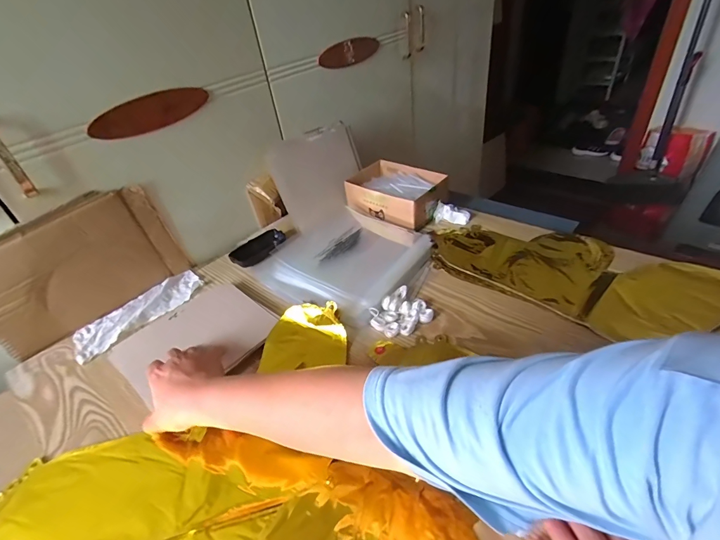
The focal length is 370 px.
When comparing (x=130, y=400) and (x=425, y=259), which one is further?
(x=425, y=259)

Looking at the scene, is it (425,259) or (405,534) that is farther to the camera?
(425,259)

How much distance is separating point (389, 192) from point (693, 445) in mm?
621

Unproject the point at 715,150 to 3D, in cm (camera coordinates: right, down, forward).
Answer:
(190.0, -63.9, 196.7)

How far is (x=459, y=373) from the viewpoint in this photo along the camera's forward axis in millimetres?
266

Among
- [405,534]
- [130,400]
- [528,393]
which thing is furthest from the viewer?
[130,400]

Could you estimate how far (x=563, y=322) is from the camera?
1.677 feet

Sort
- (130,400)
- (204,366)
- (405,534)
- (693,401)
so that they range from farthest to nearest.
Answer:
(130,400) > (204,366) > (405,534) > (693,401)

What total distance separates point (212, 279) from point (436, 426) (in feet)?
1.781

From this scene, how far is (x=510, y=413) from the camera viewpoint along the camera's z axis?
8.92 inches

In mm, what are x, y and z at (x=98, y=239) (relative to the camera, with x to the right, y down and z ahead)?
(-410, -47, 577)

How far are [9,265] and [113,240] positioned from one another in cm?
12.8

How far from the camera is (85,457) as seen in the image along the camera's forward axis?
0.419m

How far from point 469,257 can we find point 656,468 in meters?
0.487

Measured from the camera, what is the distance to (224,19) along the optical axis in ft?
2.275

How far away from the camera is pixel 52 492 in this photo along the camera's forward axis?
392 millimetres

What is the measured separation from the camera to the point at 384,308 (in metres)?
0.555

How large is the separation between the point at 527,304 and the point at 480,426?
36.1 cm

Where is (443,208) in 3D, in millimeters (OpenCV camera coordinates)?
(170, -125, 743)

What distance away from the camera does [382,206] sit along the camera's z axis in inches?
28.81

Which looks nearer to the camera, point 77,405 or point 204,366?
point 204,366

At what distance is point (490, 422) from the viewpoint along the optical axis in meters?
0.228

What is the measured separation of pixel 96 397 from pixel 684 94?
293.8 cm
